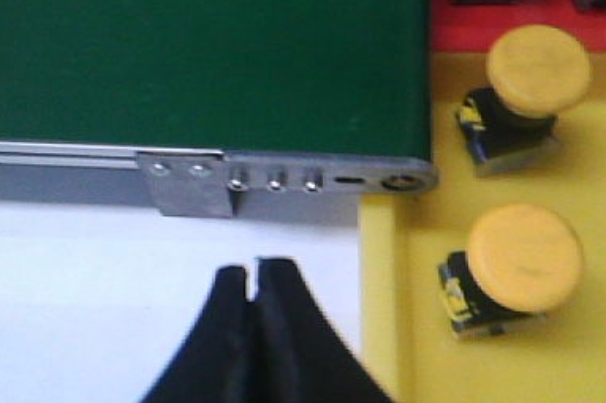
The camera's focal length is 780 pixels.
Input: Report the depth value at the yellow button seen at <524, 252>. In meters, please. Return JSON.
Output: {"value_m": 0.263}
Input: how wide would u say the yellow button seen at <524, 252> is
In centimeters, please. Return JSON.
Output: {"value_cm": 3.7}
